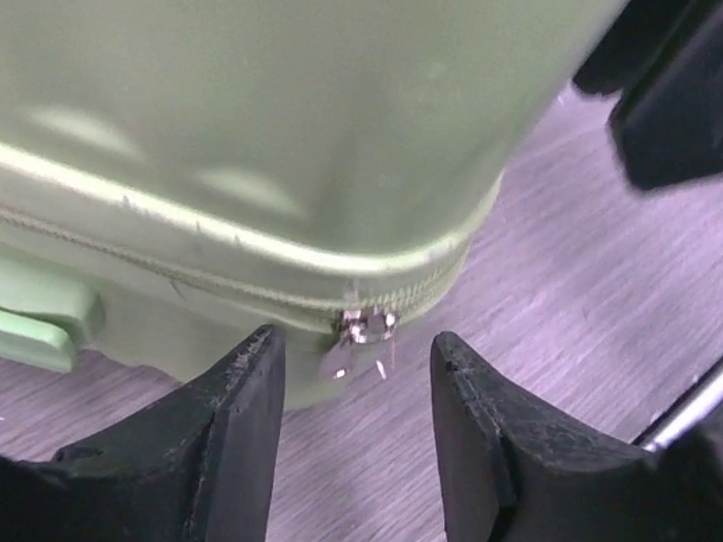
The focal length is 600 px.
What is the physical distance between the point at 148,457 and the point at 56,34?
6.3 cm

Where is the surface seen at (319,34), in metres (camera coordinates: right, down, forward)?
(-0.005, -0.031, 0.078)

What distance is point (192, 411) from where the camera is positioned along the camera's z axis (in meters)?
0.093

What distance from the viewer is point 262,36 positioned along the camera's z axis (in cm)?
8.1

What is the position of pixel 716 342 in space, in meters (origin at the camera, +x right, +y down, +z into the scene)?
(0.199, 0.040, 0.333)

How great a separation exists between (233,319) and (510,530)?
95 mm

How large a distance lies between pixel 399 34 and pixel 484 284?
243 mm

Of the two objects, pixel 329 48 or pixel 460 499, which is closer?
pixel 329 48

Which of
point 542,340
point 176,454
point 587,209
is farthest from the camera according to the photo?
point 587,209

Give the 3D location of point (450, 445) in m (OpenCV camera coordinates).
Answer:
(0.017, 0.034, 0.117)

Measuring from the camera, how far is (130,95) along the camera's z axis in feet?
0.309

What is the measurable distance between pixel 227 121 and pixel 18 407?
18.9 cm

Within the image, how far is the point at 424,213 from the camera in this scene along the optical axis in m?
0.110

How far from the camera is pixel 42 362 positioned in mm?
164

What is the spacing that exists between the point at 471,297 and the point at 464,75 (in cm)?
22.9

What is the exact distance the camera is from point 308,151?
96 mm

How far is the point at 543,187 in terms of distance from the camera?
34.9 centimetres

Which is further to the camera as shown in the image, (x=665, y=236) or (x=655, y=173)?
(x=665, y=236)

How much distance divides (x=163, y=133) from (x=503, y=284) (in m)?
0.239

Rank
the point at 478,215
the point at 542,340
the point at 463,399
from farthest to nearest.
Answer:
the point at 542,340, the point at 478,215, the point at 463,399

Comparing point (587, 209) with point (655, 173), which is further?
point (587, 209)

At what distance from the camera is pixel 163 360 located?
0.670 ft

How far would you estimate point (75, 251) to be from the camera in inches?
5.44
